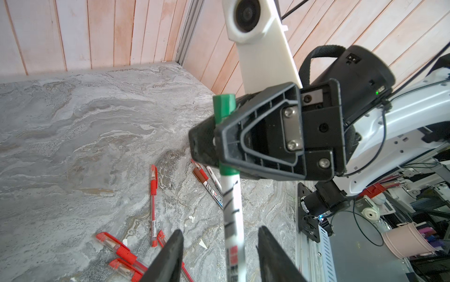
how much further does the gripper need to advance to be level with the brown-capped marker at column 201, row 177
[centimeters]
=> about 24.4 centimeters
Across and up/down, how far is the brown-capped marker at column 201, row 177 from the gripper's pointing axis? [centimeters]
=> left 4.8 centimeters, down 15.0 centimeters
